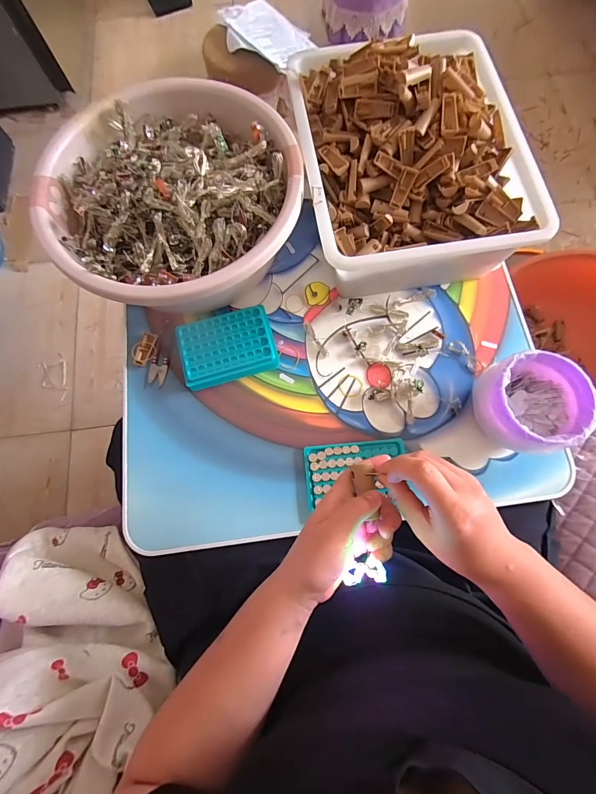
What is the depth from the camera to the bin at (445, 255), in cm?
49.2
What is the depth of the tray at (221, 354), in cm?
48.5
